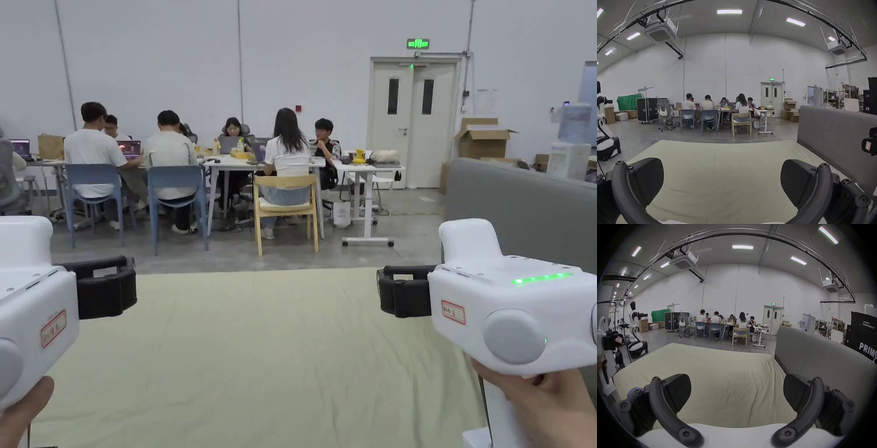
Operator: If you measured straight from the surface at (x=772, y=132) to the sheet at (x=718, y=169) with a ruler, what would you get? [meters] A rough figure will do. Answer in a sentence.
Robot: The straight-line distance between the surface at (x=772, y=132) and the sheet at (x=718, y=169) is 2.9 m.
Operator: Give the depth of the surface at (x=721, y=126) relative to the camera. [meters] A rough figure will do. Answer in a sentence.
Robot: The photo places the surface at (x=721, y=126) at a depth of 4.3 m.
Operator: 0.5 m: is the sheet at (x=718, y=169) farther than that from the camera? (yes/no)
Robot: Yes
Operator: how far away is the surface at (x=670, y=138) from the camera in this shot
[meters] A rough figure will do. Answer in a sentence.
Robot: Looking through the camera, the surface at (x=670, y=138) is about 2.6 m away.
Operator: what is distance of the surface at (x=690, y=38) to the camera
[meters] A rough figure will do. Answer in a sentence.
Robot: Relative to the camera, the surface at (x=690, y=38) sits at a depth of 5.5 m.
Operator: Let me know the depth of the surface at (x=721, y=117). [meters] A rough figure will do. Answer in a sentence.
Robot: Judging by eye, the surface at (x=721, y=117) is 4.5 m from the camera.
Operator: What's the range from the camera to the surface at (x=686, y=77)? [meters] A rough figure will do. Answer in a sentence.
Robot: The estimated depth of the surface at (x=686, y=77) from the camera is 5.8 m.
